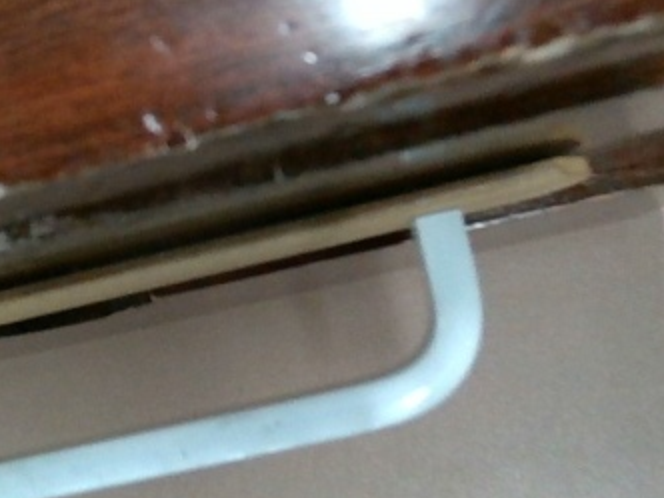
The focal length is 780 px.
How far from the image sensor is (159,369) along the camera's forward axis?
278 mm

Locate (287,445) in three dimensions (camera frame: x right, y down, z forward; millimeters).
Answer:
(-7, 31, 121)

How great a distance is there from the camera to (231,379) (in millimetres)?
277

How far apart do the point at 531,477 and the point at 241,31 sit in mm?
237

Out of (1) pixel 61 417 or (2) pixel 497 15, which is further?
(1) pixel 61 417

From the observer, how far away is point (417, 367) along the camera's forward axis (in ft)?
0.397

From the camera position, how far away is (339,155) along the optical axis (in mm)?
83

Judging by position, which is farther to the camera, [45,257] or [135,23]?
[45,257]

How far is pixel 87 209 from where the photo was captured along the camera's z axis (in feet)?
0.258

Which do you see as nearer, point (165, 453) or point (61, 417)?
point (165, 453)

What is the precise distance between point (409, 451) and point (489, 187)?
176 mm

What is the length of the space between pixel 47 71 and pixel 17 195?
0.012 m

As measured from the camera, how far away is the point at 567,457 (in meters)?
0.271

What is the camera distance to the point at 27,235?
3.26 inches

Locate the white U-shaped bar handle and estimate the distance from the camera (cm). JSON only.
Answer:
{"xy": [213, 443], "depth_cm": 12.0}

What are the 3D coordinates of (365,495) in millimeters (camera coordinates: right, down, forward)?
(11, 86, 271)

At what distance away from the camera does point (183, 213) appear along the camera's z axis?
87 mm

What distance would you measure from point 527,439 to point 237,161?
0.729ft
